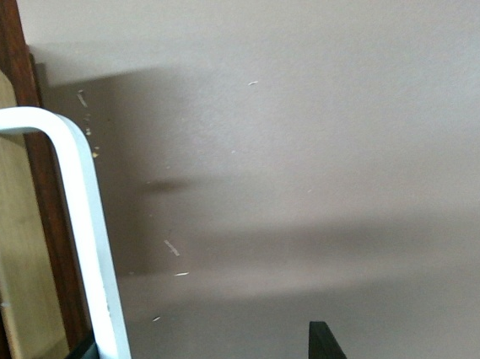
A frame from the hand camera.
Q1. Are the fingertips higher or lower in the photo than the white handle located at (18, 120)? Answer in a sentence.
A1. In the photo, the fingertips appear lower than the white handle located at (18, 120).

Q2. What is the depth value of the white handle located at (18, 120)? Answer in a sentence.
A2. From the lens, the white handle located at (18, 120) is about 12.2 cm away.

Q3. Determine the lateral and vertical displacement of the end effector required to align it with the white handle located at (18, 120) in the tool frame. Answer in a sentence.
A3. In the plane at right angles to the fingers, the tool must move to align with the white handle located at (18, 120) by 7.1 cm to the left and 9.8 cm up.

